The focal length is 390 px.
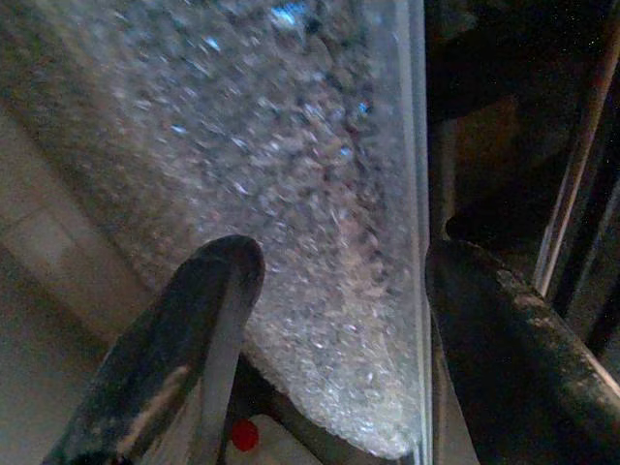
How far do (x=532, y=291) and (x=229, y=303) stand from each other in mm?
55

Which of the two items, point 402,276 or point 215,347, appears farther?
point 402,276

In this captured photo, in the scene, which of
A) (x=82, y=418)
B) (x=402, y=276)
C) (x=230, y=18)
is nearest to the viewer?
(x=82, y=418)

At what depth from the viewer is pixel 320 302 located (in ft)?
0.464

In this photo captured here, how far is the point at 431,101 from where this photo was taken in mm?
88

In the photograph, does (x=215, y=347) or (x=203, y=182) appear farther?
(x=203, y=182)

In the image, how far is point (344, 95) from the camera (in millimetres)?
87

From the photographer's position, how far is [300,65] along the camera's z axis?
82 millimetres

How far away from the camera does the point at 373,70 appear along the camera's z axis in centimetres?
8.2

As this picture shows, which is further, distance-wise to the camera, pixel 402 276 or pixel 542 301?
pixel 402 276

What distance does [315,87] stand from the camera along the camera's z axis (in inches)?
3.35

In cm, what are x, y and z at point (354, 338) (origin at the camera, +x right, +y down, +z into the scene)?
(1.7, 4.2, 15.0)

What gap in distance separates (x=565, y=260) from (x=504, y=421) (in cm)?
6.3

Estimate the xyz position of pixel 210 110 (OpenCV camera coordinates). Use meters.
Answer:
(-0.026, -0.030, 0.102)

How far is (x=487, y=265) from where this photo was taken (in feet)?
0.255

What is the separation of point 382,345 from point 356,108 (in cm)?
9.2

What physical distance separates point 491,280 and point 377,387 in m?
0.113

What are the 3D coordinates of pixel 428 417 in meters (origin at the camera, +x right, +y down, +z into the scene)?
(0.051, 0.081, 0.166)

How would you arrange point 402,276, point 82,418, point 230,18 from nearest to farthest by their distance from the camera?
point 82,418 < point 230,18 < point 402,276

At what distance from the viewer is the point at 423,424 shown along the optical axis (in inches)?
6.76

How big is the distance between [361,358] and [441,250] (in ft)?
0.268

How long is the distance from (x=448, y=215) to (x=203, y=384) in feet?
0.250

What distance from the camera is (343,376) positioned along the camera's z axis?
6.84 inches
